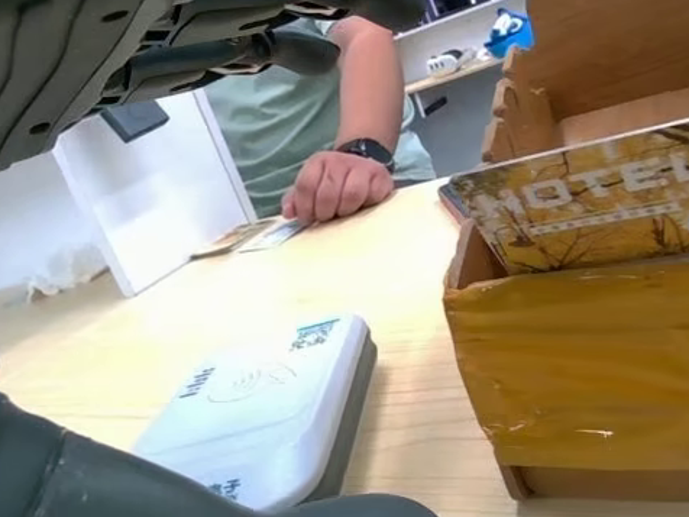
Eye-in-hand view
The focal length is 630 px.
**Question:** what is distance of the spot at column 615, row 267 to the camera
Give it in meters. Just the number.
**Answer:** 0.134

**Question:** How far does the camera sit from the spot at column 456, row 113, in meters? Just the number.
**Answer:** 3.074

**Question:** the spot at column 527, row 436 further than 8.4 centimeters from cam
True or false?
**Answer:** true

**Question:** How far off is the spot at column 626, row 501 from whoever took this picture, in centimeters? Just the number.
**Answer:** 16.0

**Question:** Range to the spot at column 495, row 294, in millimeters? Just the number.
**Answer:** 148

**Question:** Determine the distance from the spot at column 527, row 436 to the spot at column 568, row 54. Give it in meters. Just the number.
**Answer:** 0.167

